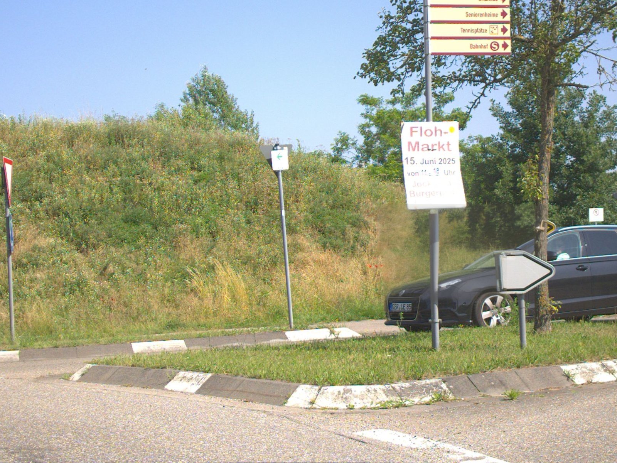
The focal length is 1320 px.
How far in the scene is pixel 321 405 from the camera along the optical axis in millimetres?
10325

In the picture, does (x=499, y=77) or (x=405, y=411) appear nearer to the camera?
(x=405, y=411)

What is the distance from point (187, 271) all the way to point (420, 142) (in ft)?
93.0

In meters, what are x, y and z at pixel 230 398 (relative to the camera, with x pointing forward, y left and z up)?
(11.15, 0.66, -1.40)

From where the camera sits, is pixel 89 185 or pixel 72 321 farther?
pixel 89 185

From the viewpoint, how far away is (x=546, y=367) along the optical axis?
11.5 m

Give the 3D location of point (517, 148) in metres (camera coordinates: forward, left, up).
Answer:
(43.10, -6.82, 2.67)

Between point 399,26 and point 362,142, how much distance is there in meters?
39.0

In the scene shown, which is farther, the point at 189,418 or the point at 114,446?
the point at 189,418

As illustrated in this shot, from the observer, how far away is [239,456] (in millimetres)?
8190

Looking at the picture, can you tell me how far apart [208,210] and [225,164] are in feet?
6.32

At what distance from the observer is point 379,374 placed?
35.7 feet

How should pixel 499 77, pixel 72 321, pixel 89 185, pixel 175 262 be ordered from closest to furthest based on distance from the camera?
pixel 499 77, pixel 72 321, pixel 175 262, pixel 89 185

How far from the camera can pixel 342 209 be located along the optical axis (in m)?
30.3

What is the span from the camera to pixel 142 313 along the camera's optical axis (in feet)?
82.1

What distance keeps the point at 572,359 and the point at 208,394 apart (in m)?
3.25

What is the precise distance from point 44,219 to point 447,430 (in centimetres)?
1967

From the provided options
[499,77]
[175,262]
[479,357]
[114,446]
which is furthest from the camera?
[175,262]

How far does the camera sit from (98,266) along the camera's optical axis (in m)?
26.3

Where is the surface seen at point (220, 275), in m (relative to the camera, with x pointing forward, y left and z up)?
(26.49, 1.77, -0.88)

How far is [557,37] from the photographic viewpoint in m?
13.3

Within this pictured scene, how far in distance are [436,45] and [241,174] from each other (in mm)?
16072

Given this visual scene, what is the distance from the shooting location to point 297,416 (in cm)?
994
